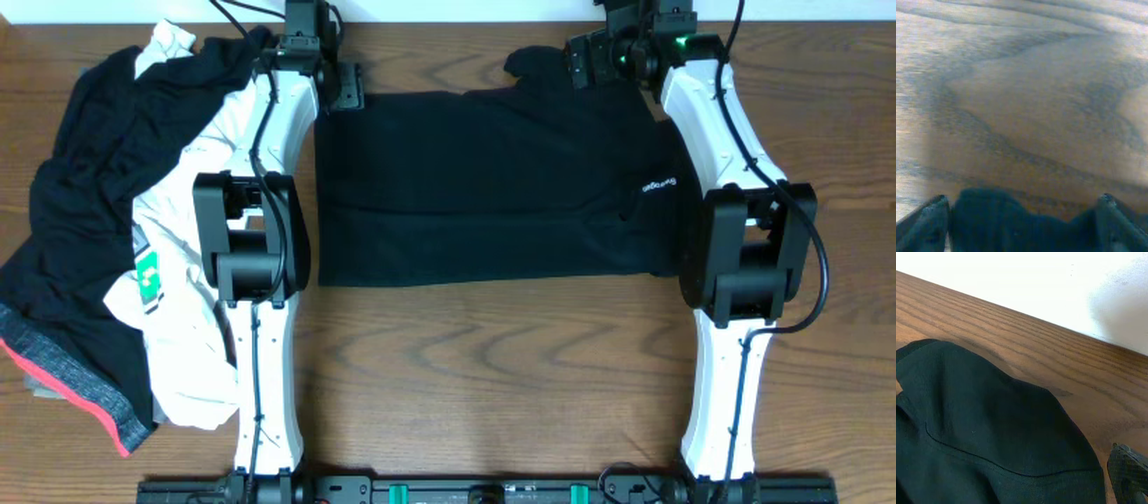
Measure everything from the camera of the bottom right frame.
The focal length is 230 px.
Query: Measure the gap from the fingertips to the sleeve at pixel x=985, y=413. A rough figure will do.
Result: About 110 millimeters
